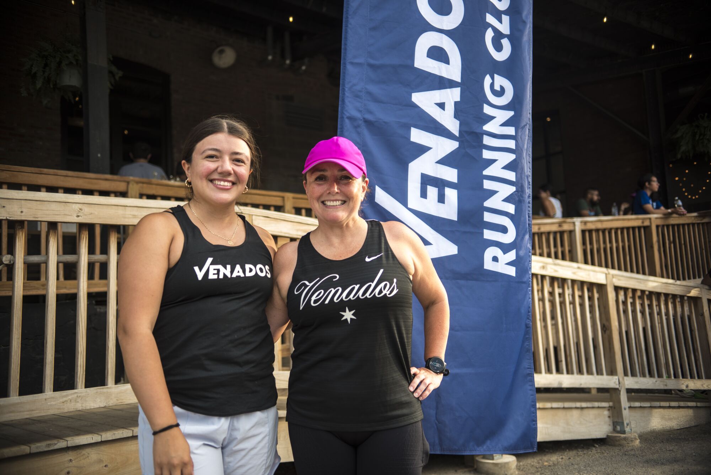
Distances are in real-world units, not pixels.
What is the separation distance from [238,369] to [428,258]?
2.76 ft

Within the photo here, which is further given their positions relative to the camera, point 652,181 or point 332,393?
point 652,181

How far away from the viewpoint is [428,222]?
2.98 meters

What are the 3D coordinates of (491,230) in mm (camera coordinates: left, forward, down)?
(-822, 3240, -45)

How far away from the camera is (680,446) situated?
4664mm

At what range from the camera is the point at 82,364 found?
2.85 metres

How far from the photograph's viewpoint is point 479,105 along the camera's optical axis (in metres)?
3.29

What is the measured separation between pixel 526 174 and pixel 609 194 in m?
9.48

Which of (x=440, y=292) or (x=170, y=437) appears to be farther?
(x=440, y=292)

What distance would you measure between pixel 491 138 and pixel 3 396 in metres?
4.10

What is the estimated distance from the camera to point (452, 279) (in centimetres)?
309

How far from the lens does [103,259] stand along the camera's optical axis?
3.18 m

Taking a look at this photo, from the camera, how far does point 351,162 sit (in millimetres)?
1939

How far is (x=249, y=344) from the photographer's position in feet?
5.85

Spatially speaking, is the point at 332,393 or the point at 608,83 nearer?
the point at 332,393

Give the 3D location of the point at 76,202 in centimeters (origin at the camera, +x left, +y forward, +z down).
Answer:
(148, 285, -19)

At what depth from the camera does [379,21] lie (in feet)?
9.52

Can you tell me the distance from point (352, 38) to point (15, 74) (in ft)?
23.2

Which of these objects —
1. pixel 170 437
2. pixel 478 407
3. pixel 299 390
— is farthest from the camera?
pixel 478 407

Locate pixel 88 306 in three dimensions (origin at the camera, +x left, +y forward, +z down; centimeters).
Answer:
(240, 483, 62)

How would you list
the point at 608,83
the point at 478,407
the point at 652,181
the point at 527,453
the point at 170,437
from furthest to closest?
the point at 608,83 > the point at 652,181 > the point at 527,453 > the point at 478,407 > the point at 170,437

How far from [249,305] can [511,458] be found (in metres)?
2.86

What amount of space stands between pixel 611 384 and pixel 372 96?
3.51m
